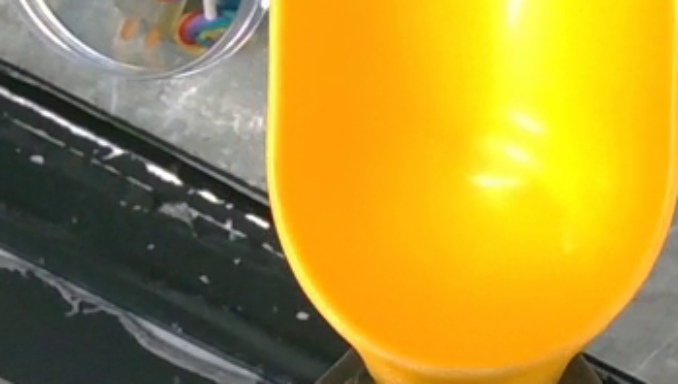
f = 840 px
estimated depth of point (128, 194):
34.9 cm
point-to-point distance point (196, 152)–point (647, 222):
24.9 cm
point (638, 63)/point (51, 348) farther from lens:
point (51, 348)
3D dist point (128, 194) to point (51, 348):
7.5 cm
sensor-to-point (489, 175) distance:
11.8 cm
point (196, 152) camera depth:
33.8 cm
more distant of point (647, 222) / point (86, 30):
point (86, 30)
